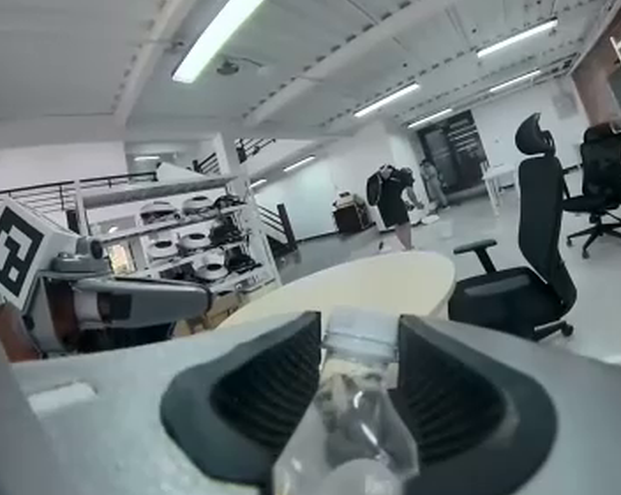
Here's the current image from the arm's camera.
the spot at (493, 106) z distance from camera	366.5 cm
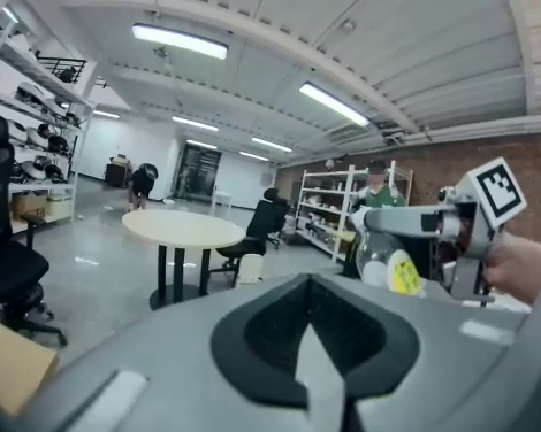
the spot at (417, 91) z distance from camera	133.7 cm
